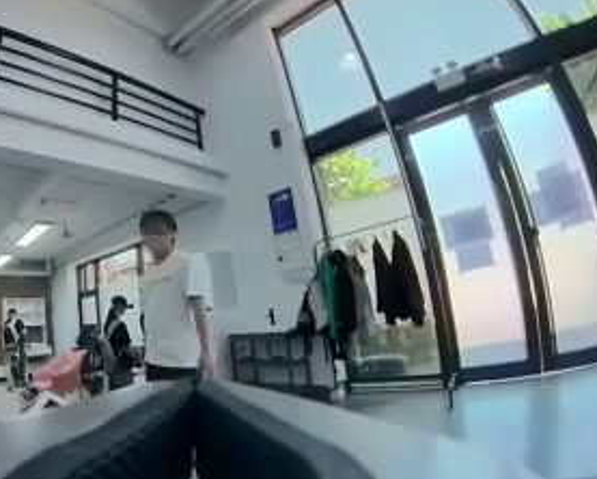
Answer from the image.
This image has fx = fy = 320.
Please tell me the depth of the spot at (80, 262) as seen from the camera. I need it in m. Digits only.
4.480

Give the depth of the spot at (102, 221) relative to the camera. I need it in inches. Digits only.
146.1

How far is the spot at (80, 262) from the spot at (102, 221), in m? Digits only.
1.379

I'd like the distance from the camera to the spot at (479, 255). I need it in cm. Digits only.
284.0

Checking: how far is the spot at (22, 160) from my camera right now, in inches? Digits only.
74.9

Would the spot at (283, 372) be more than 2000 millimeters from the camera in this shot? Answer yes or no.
Yes.

